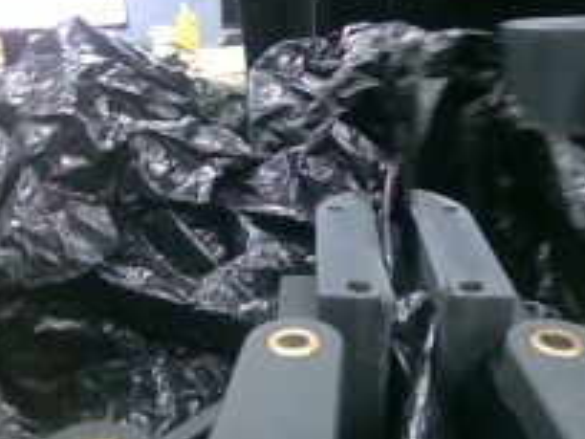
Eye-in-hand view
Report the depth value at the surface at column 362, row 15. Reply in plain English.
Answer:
Estimated at 151.3 centimeters.
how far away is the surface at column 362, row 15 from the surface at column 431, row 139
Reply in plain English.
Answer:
Around 147.6 centimeters, point to point.
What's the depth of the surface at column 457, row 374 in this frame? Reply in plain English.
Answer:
8.0 centimeters or so.
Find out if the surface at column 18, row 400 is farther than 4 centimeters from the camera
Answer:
Yes
